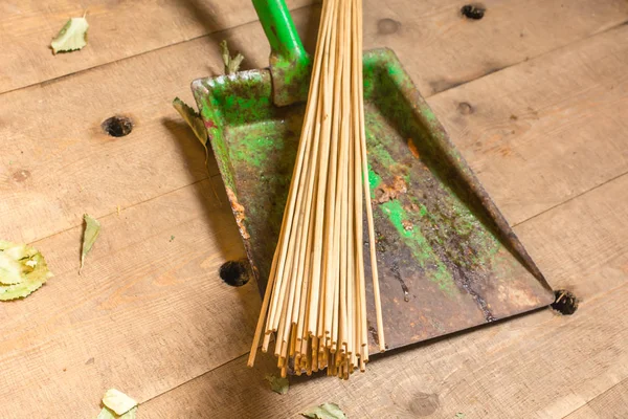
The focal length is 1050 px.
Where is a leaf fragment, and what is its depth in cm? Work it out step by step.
Pixel: (89, 237)
Endpoints: (80, 273), (92, 217)
Size in the image = sqrt((92 - 80)^2 + (273 - 217)^2) = 57 px
Real size: about 5.0 cm
Distance = focal length * real size / size in the image = 1050 * 5.0 / 57 = 92.1 cm
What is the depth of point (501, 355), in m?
0.874
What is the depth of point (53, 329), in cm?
86.3
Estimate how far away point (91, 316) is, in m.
0.871
